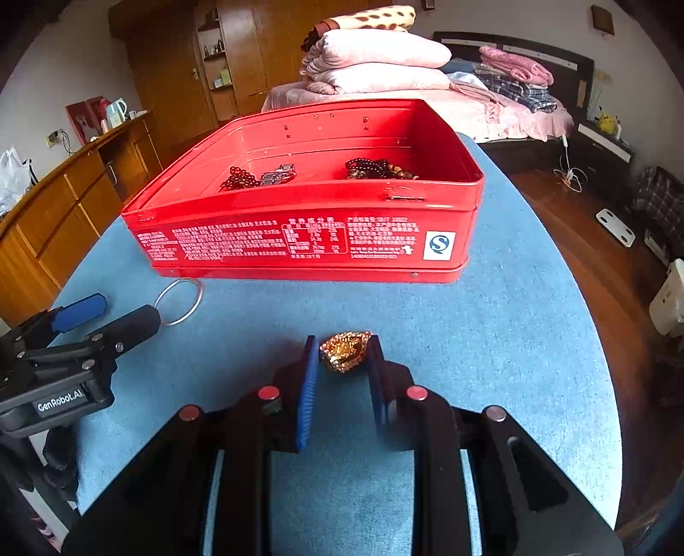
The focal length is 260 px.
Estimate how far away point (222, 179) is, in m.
0.28
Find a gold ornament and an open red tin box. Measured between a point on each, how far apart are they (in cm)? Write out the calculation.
Gold ornament: pixel (345, 352), depth: about 12.3 cm
Open red tin box: pixel (308, 205), depth: about 12.4 cm
Difference across the image: about 7.3 cm
Depth difference = 12.4 - 12.3 = 0.1 cm
Total distance = sqrt(difference across the image^2 + depth difference^2) = sqrt(7.3^2 + 0.1^2) = 7.3 cm
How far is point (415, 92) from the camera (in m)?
0.93
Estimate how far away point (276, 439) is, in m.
0.06
